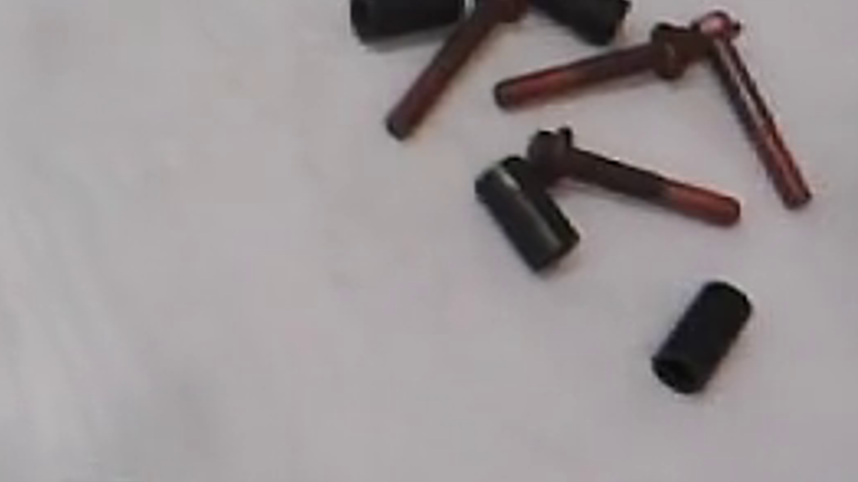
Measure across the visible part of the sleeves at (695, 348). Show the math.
Real size ≈ 3.7 cm
Endpoints: (669, 388), (736, 287)
Size in pixels = sqrt((736 - 669)^2 + (388 - 287)^2) = 121 px
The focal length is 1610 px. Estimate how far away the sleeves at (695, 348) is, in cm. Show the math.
Distance = focal length * real size / size in pixels = 1610 * 3.7 / 121 = 49.2 cm
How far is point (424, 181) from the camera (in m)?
0.488
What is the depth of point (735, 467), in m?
0.472
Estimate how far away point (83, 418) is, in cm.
41.9
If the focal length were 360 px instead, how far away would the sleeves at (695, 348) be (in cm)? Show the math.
Distance = focal length * real size / size in pixels = 360 * 3.7 / 121 = 11.0 cm
